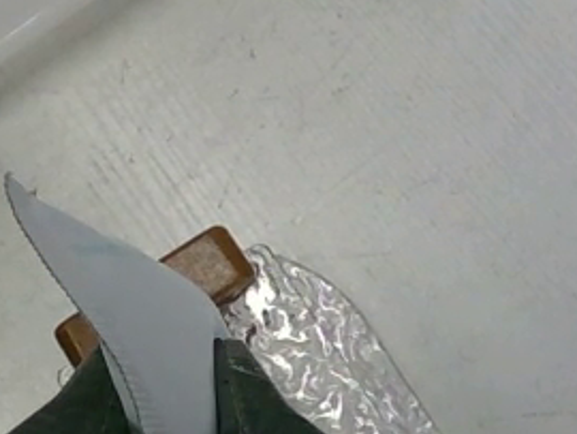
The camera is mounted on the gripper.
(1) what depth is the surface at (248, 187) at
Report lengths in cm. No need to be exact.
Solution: 33
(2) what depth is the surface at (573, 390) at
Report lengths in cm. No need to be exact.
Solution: 32
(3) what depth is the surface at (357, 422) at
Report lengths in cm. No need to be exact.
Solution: 31
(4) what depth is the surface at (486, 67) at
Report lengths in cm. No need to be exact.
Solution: 35
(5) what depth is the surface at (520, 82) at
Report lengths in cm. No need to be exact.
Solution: 35
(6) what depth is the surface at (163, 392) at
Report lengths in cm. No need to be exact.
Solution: 12
